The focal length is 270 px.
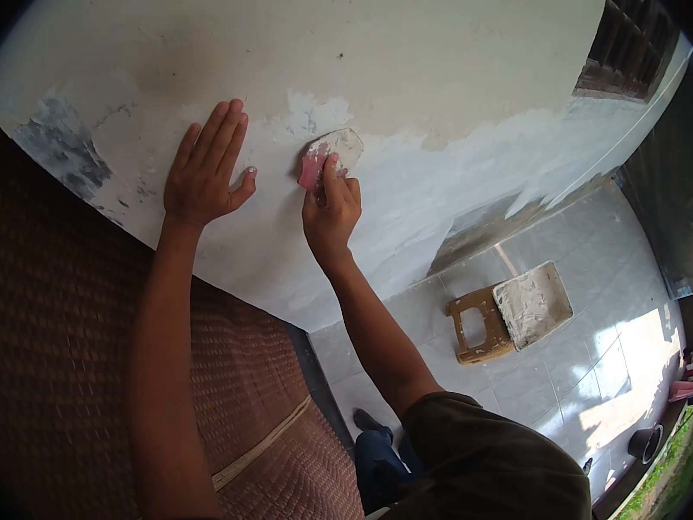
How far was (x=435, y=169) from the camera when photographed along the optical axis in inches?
19.65

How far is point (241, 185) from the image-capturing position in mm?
311

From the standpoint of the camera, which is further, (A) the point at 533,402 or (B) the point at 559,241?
(B) the point at 559,241

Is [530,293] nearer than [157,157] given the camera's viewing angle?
No

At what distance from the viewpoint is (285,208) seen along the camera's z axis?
42.8 centimetres

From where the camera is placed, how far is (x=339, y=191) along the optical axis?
1.131 ft

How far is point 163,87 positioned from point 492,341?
3.898ft

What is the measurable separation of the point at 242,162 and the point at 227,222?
0.417 ft

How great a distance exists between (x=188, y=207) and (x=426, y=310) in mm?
1333

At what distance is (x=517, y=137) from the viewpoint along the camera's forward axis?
474mm

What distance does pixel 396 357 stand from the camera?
1.152ft

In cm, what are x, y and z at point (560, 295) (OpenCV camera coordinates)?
(97.8, 15.3, 91.4)

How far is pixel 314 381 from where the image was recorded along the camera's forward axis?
1297 mm

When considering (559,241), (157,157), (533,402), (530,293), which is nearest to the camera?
(157,157)

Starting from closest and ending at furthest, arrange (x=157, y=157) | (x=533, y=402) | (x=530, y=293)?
(x=157, y=157) → (x=530, y=293) → (x=533, y=402)

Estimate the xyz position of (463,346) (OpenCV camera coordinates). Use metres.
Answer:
(0.578, 0.426, 1.175)

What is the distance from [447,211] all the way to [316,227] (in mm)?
495

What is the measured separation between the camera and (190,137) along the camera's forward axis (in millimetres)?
226

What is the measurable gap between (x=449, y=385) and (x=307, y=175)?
131.9 centimetres

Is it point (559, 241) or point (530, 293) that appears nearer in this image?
point (530, 293)

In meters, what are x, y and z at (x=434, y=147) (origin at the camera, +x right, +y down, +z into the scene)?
(0.157, -0.202, 0.430)

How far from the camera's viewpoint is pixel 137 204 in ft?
0.865

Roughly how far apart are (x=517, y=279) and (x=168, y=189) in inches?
45.25
